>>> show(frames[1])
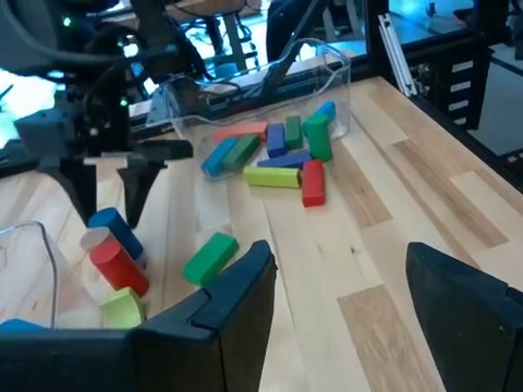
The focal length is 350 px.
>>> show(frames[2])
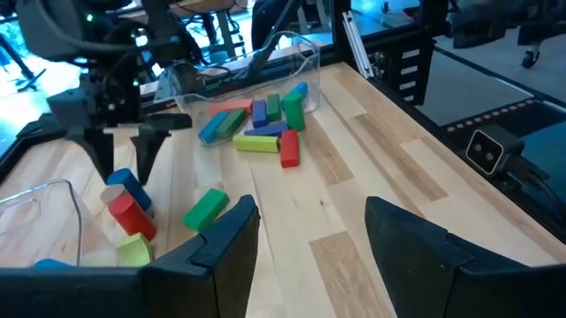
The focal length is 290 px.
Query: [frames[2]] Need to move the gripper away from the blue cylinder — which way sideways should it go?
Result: right
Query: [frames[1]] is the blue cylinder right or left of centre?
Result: left
